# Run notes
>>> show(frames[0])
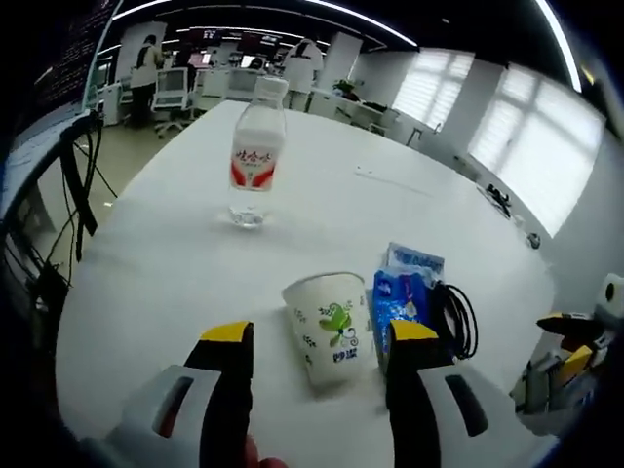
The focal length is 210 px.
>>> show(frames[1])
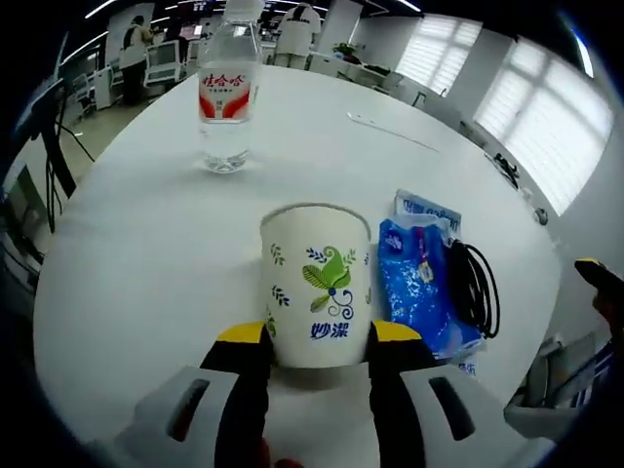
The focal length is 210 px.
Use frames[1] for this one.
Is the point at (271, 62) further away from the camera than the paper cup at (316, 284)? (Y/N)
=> Y.
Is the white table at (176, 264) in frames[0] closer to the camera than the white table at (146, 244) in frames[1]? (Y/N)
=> N.
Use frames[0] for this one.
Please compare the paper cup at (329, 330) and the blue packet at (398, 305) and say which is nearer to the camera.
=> The paper cup.
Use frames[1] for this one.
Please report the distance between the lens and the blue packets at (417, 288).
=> 15.5 cm.
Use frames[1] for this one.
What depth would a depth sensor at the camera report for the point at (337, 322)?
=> 8.3 cm.
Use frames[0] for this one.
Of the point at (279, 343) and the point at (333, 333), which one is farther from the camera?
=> The point at (279, 343).
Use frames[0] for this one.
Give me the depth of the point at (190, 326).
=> 14.5 cm.
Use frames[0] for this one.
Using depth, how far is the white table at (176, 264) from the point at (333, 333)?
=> 17.6 cm.
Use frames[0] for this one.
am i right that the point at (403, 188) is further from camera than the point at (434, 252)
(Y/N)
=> Y.
